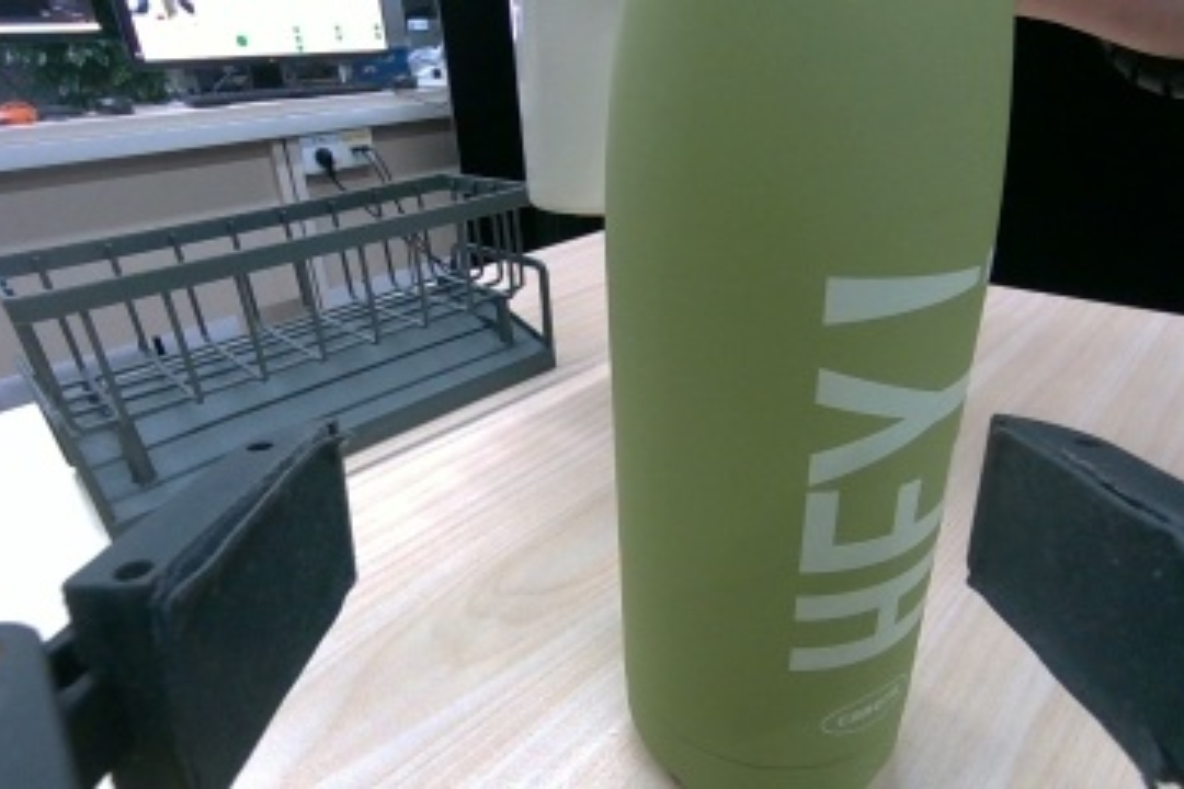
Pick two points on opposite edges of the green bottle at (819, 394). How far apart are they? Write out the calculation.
True span: about 6.1 cm
Opposite edges: (613, 394), (965, 394)
Apparent span = 965 - 613 = 352 px
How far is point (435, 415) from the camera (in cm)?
36.9
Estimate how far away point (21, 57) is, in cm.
323.4
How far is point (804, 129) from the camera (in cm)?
9.6
